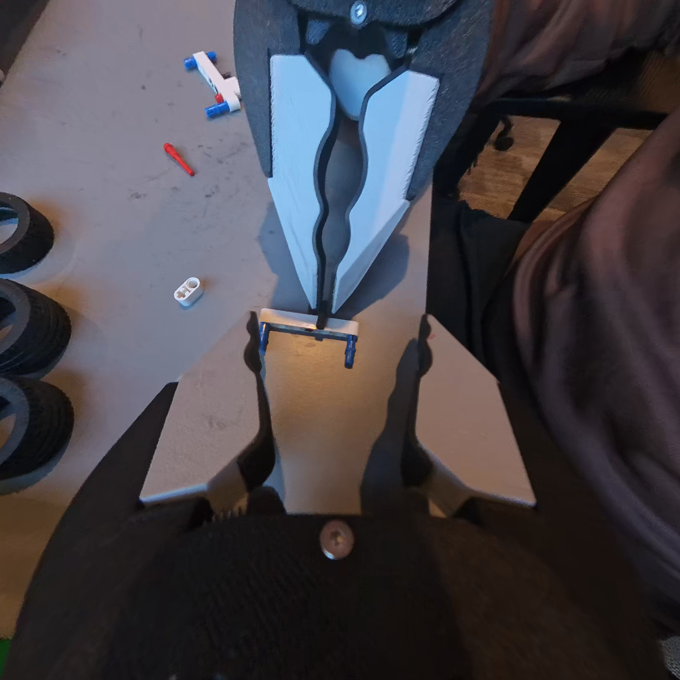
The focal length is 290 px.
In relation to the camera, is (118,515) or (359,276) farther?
(359,276)

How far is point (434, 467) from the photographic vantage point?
6.6cm

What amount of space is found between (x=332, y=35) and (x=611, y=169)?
1.713 meters

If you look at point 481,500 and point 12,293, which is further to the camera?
point 12,293

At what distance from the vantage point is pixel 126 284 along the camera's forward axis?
15.8cm

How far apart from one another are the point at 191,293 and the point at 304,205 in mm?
77

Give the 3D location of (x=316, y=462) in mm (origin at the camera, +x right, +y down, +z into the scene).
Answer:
(-12, 61, 143)

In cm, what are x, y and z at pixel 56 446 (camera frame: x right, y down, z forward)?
(-12.7, 4.8, 12.8)

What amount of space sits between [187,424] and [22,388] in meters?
0.101

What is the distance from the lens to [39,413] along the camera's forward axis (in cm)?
11.9

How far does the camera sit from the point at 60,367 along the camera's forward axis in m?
0.142

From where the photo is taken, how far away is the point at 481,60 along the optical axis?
0.330 ft

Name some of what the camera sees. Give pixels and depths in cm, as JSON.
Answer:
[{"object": "white beam", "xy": [287, 319], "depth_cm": 15.6}, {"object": "small white connector", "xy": [187, 291], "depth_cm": 15.4}, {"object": "grey table", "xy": [110, 220], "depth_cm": 16.9}, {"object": "small black pin", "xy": [321, 319], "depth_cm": 15.2}, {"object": "blue pin", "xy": [349, 351], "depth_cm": 15.6}, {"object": "red axle", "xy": [178, 158], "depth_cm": 18.1}]

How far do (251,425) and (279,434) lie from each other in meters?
0.074

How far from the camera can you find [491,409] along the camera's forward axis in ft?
0.262

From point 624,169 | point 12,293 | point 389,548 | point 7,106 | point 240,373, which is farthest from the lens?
point 624,169

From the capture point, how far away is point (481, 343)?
26.3cm

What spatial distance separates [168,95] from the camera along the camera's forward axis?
200mm
